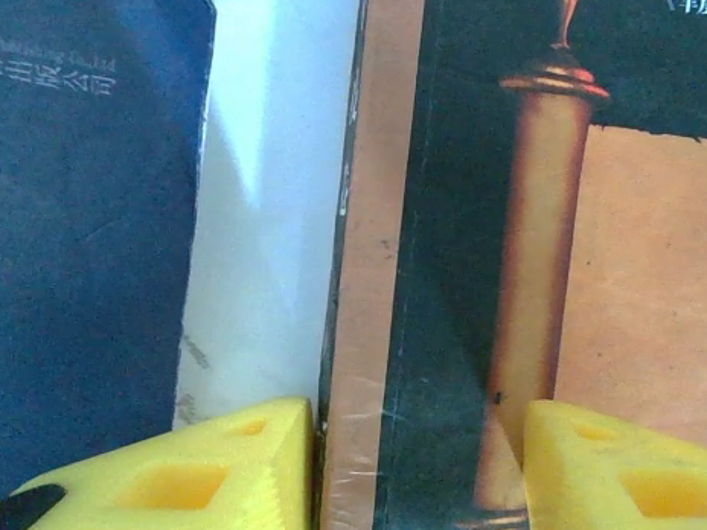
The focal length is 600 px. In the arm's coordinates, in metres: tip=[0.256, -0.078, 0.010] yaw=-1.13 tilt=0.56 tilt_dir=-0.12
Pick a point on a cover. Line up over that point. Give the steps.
Cover: pixel (69, 70)
Spot straight below the gripper: (419, 428)
Gap right in the picture ≈ -0.049 m
Gap up in the picture ≈ 0.053 m
Picture right, in the arm's axes = (cos(yaw), sin(yaw)) = (cos(-1.13), sin(-1.13)) = (0.427, -0.904)
Picture up, in the arm's axes = (-sin(yaw), cos(yaw)) = (0.904, 0.427)
Move = gap right · picture right + gap up · picture up = -0.049 · (0.427, -0.904) + 0.053 · (0.904, 0.427) = (0.027, 0.067) m
Target = tip + move = (0.256, -0.078) + (0.027, 0.067) = (0.283, -0.011) m
Distance to move = √(0.027² + 0.067²) = 0.072 m
Lined up before the move (within 0.02 m)? 0.072 ≥ 0.02, so no
